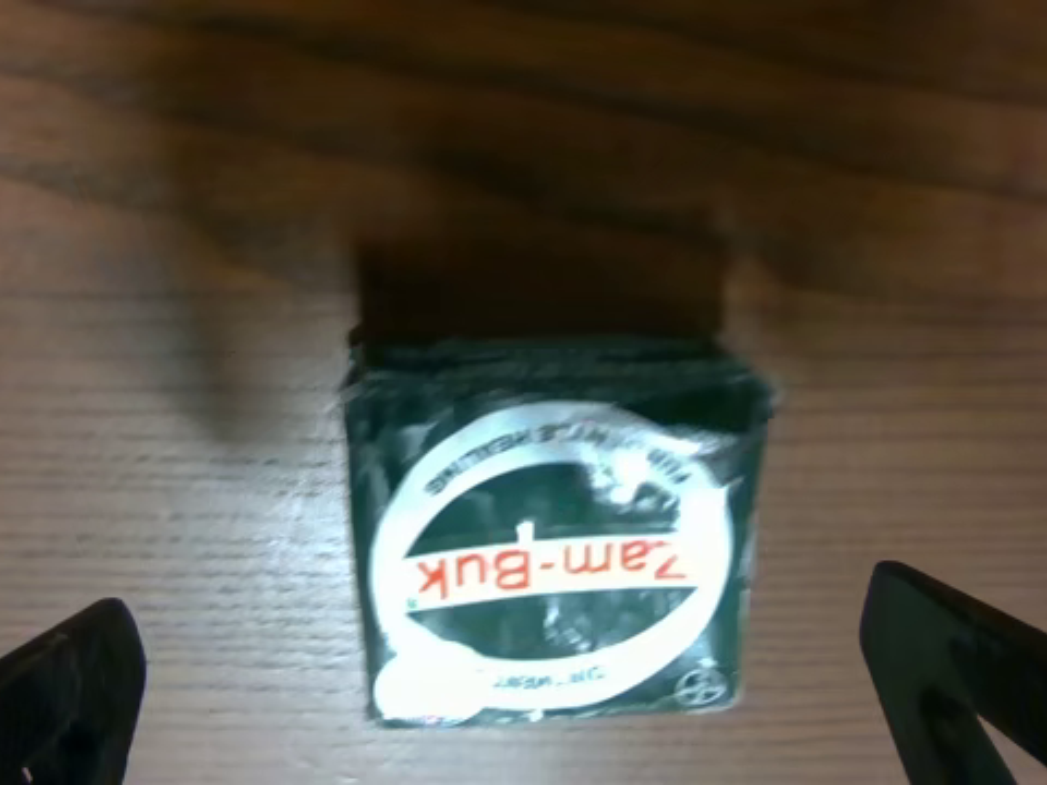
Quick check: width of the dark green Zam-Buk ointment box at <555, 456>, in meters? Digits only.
0.06
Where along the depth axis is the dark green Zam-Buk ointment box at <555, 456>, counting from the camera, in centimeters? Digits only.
10
